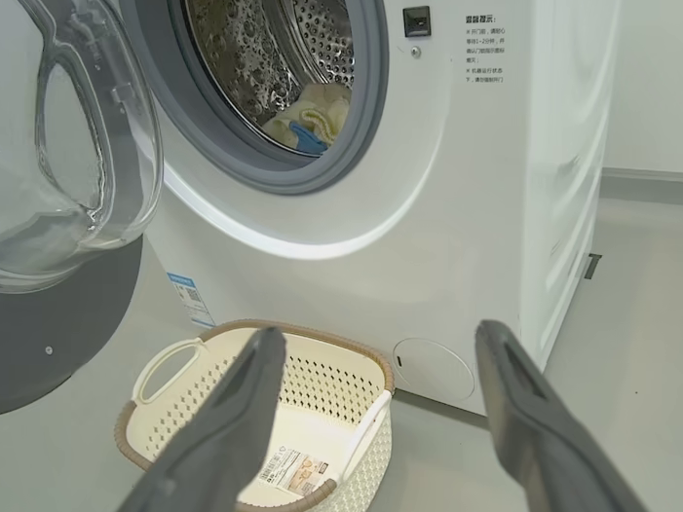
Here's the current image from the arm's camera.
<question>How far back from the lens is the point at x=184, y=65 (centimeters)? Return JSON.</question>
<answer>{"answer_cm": 56.2}</answer>
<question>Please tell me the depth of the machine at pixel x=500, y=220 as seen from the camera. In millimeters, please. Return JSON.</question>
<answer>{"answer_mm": 397}</answer>
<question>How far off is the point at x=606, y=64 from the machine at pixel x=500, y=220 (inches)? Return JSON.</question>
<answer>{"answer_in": 12.3}</answer>
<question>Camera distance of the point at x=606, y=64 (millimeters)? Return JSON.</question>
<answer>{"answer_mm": 552}</answer>
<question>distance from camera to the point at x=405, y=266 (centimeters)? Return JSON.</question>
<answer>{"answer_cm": 48.6}</answer>
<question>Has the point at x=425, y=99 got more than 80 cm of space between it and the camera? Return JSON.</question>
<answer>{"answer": false}</answer>
